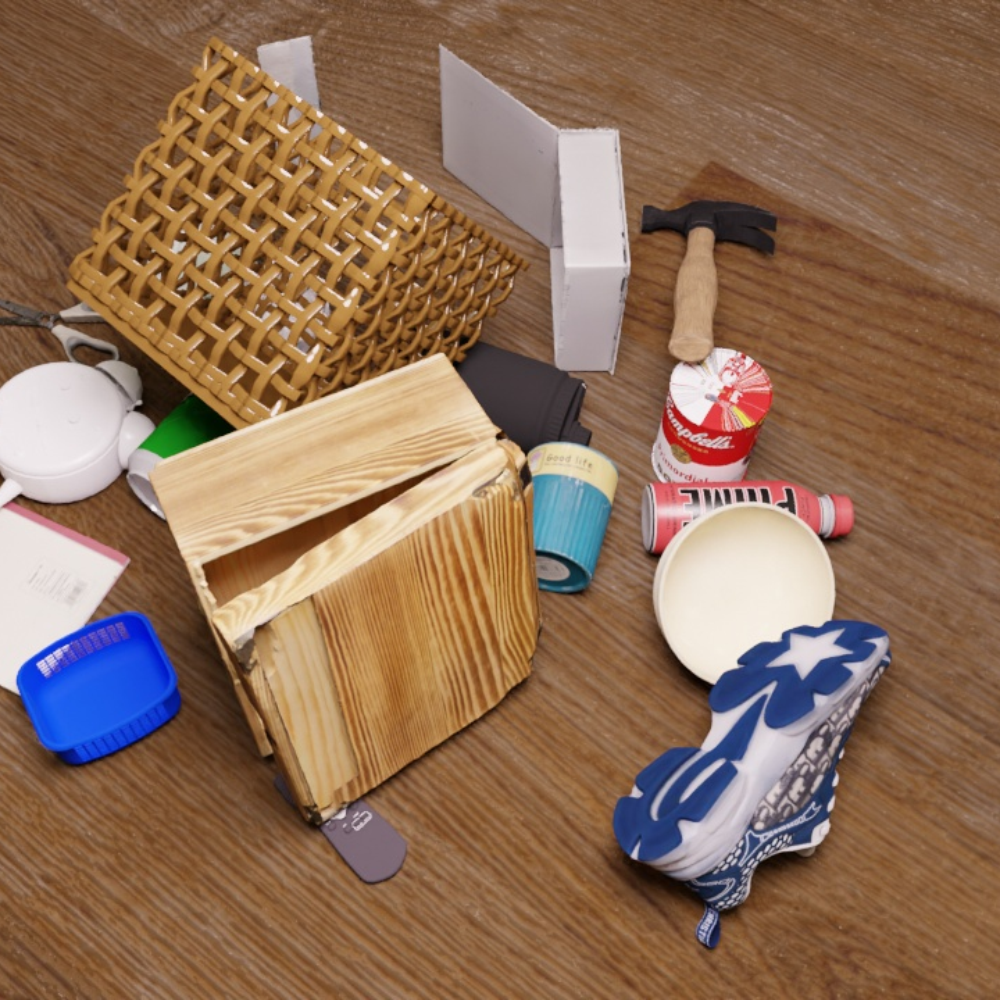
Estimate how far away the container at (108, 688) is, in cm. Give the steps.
Edges: (32, 725), (167, 655)
Real size across the view: about 12.4 cm
Size in the image = sqrt((167 - 32)^2 + (725 - 655)^2) = 152 px
Focal length: about 1270 px
Depth = focal length * real size / size in the image = 1270 * 12.4 / 152 = 103.6 cm
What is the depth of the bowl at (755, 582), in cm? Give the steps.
Edges: (659, 628), (820, 539)
Real size across the view: about 15.2 cm
Size in the image = sqrt((820 - 659)^2 + (628 - 539)^2) = 184 px
Depth = focal length * real size / size in the image = 1270 * 15.2 / 184 = 104.9 cm
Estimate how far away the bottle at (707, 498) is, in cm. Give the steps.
Edges: (641, 518), (853, 515)
Real size across the view: about 18.5 cm
Size in the image = sqrt((853 - 641)^2 + (518 - 515)^2) = 212 px
Depth = focal length * real size / size in the image = 1270 * 18.5 / 212 = 110.8 cm
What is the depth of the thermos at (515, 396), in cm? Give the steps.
Edges: (454, 365), (582, 407)
Real size across the view: about 12.2 cm
Size in the image = sqrt((582 - 454)^2 + (407 - 365)^2) = 135 px
Depth = focal length * real size / size in the image = 1270 * 12.2 / 135 = 114.8 cm
